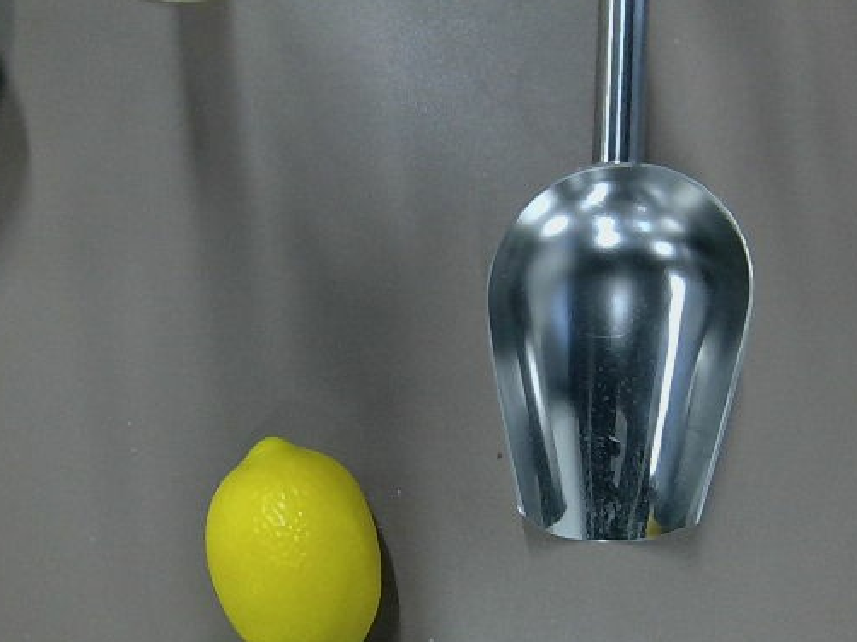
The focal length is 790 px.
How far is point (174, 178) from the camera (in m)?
0.357
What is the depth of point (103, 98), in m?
0.363
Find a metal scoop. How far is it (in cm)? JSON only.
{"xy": [620, 371], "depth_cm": 30.0}
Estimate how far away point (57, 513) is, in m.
0.358
